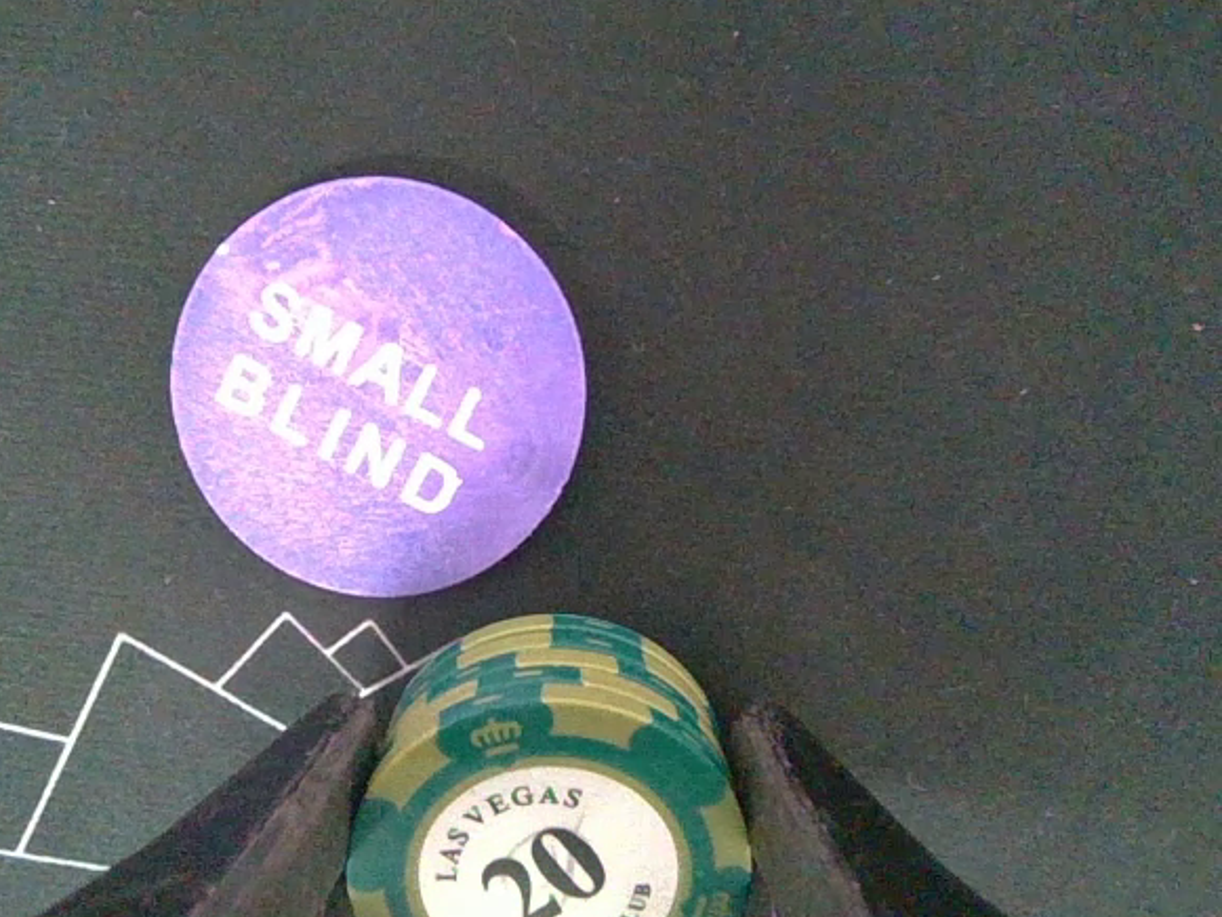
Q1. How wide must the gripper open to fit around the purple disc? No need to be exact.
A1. About 47 mm

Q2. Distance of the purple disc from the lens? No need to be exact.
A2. About 93 mm

